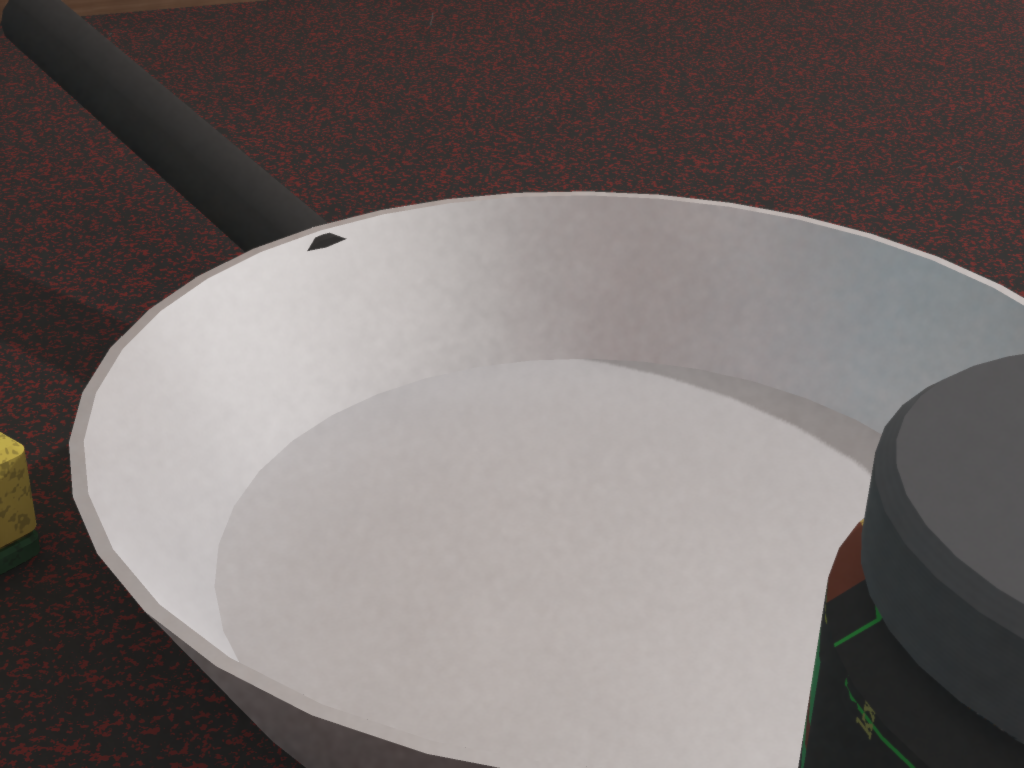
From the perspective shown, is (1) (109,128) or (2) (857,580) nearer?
(2) (857,580)

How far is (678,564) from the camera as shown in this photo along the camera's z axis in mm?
353

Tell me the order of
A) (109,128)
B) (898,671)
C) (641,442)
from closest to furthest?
(898,671)
(641,442)
(109,128)

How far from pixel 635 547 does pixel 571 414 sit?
6.2 cm

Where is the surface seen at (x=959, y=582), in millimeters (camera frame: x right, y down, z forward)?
(43, 19, 146)

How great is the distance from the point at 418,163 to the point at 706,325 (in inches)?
7.28

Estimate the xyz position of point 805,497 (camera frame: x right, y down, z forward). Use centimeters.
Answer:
(7.4, 2.8, 37.9)

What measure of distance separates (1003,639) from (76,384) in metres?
0.333

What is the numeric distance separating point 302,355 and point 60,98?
0.289m

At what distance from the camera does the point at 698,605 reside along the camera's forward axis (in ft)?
1.115

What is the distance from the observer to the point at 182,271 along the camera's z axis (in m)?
0.493

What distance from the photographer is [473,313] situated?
1.422 feet

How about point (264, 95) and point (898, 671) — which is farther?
point (264, 95)

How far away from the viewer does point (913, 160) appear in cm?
59.6

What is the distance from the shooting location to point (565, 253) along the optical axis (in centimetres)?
43.9

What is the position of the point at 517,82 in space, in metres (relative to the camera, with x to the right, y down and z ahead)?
(0.002, -0.133, 0.668)

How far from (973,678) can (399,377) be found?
0.945 feet

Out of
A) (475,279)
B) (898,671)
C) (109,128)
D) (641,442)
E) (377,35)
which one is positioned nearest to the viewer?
(898,671)

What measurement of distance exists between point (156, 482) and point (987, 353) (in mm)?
210

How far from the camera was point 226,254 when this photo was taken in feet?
1.657

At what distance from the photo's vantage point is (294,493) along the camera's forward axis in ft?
1.230

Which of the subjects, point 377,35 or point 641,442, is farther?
point 377,35

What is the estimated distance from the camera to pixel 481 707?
0.309 metres
